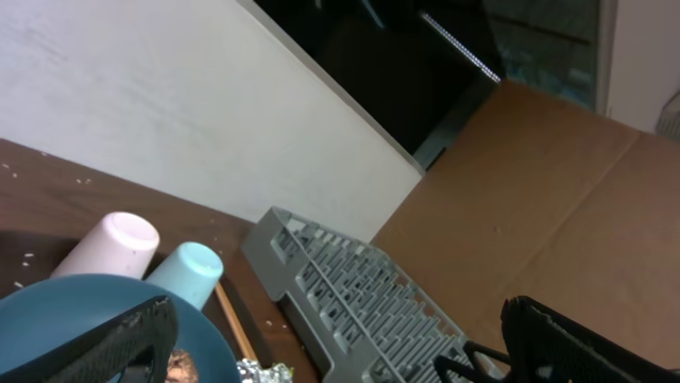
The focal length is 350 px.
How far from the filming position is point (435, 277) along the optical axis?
3.357 ft

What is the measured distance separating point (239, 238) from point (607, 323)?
838mm

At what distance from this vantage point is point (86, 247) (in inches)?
12.76

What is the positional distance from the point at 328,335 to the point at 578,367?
48.0cm

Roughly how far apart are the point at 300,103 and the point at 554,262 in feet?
2.417

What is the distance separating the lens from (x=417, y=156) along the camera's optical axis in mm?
1157

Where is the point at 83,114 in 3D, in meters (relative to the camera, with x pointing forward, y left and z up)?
(0.499, 0.379, 0.114)

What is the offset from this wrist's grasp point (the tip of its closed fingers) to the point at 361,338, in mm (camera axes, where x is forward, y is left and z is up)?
(389, -28, -172)

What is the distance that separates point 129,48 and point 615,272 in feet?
3.494

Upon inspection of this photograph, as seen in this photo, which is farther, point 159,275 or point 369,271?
point 369,271

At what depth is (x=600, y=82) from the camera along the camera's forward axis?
1690mm

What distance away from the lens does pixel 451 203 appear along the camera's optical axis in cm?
107.2

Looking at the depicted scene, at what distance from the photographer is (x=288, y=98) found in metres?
0.700

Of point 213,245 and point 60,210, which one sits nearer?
point 60,210

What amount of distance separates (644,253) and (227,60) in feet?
3.199

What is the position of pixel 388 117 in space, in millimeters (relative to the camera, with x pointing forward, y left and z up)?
(986, -130, 213)

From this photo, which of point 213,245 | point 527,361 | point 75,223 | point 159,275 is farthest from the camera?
point 213,245

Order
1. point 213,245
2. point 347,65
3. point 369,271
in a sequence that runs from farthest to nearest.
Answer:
point 347,65 → point 369,271 → point 213,245

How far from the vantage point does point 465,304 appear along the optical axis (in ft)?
3.126

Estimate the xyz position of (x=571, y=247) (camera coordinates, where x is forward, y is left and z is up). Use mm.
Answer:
(857, -573, -138)

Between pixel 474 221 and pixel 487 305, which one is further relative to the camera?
pixel 474 221

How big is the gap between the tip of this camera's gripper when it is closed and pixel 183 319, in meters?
0.325

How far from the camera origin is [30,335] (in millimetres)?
265

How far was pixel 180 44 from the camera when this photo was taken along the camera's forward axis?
527 mm

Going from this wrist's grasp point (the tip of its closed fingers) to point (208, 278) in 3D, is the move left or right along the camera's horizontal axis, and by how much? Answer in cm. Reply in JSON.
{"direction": "left", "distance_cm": 14.5}

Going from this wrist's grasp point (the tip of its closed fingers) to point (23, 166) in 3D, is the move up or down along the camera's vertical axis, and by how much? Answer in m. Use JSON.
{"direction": "up", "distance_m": 0.067}

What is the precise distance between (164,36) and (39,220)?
0.985 ft
